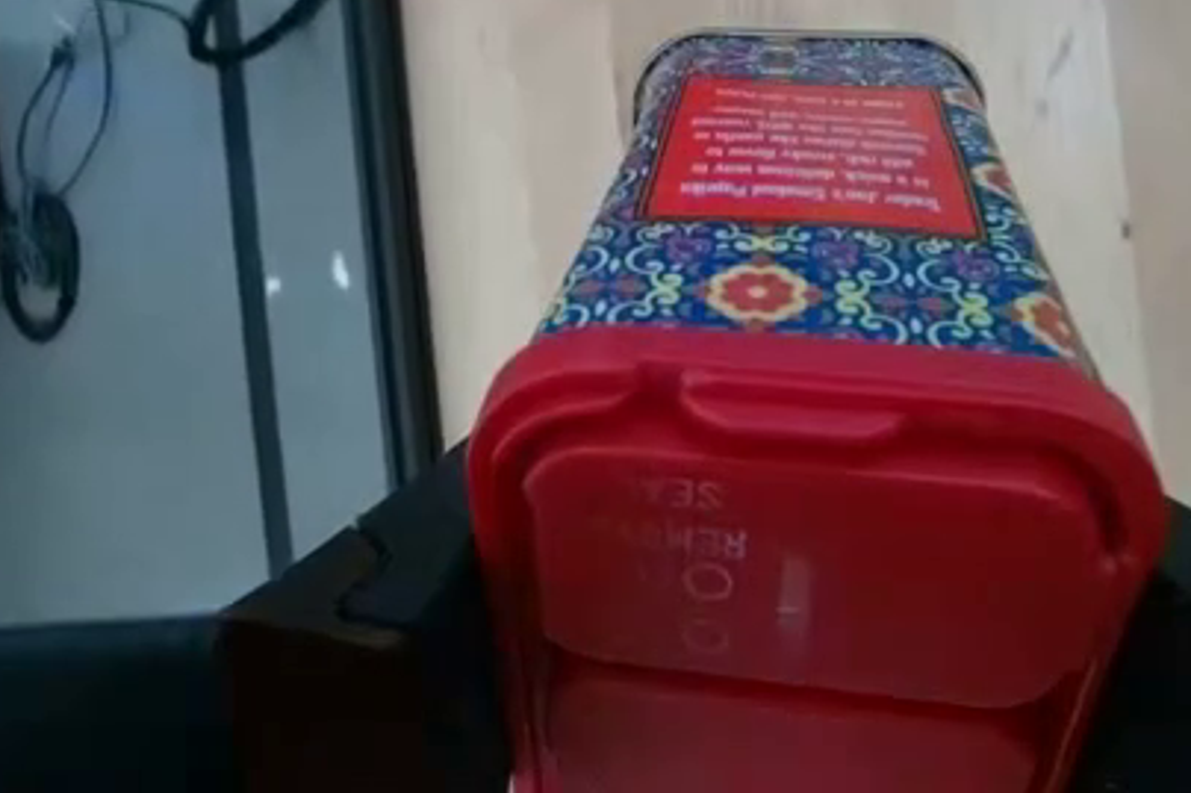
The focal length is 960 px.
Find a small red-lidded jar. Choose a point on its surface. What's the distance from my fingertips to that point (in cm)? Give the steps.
Where the fingertips would meet: pixel (753, 439), depth ≈ 11.0 cm
Small red-lidded jar: pixel (818, 493), depth ≈ 6.1 cm
Forward = object depth - fingertip depth = 6.1 - 11.0 = -4.9 cm
Right of the fingertips ≈ 0.0 cm
Down from the fingertips ≈ -0.5 cm
Total distance = √(forward² + right² + down²) = √((-4.9)² + 0.0² + (-0.5)²) = 4.9 cm
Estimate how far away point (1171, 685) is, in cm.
6.8
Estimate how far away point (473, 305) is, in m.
0.435
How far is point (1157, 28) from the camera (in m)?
0.304
